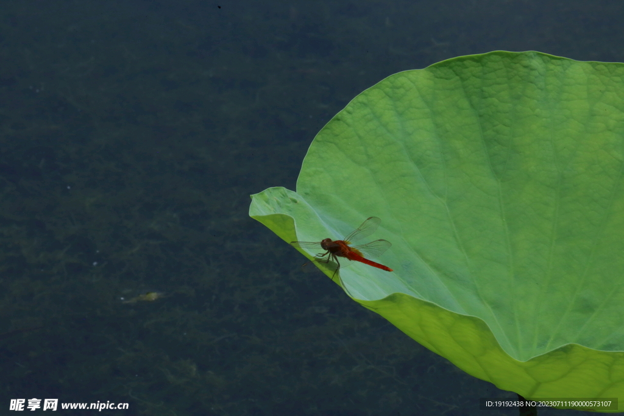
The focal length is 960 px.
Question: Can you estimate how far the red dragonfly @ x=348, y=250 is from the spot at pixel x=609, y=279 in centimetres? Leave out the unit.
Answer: 15.8

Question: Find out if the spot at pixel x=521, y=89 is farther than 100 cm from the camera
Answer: nope

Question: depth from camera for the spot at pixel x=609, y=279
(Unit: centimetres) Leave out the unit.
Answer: 56.1

